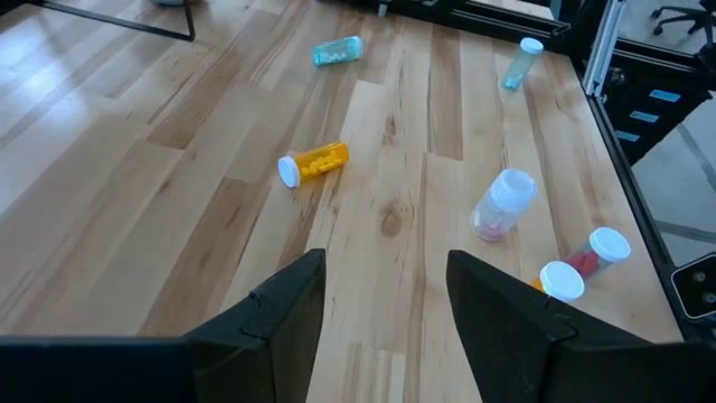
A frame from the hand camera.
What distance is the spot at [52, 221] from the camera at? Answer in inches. The spot at [52, 221] sits about 10.6 in away.
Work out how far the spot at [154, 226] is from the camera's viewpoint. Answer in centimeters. It's 28.0 cm away.
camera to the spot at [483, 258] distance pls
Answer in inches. Estimated at 12.3 in.
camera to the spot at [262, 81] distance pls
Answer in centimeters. That's 41.3 cm.
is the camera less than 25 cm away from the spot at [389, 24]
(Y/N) N
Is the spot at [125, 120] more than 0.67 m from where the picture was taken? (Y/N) N
